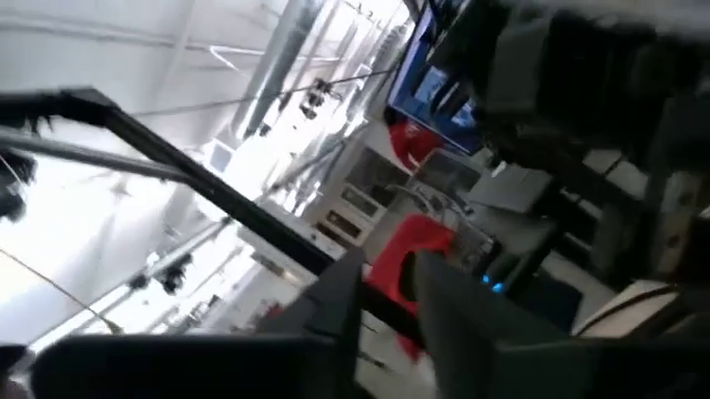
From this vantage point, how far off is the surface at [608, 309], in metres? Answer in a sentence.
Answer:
Measured from the camera, the surface at [608, 309] is 0.70 metres away.
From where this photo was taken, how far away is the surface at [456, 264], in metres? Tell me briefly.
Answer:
The depth at the surface at [456, 264] is 1.33 metres.
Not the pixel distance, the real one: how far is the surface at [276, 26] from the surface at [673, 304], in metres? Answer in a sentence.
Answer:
The surface at [276, 26] and the surface at [673, 304] sit about 3.75 metres from each other.
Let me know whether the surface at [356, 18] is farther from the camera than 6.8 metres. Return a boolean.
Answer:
false
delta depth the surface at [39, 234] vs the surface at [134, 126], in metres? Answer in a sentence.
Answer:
The surface at [39, 234] is more remote from the camera than the surface at [134, 126] by 1.90 metres.
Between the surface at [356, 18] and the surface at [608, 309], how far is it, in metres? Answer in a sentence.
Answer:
The vector from the surface at [608, 309] to the surface at [356, 18] has a length of 4.28 metres.
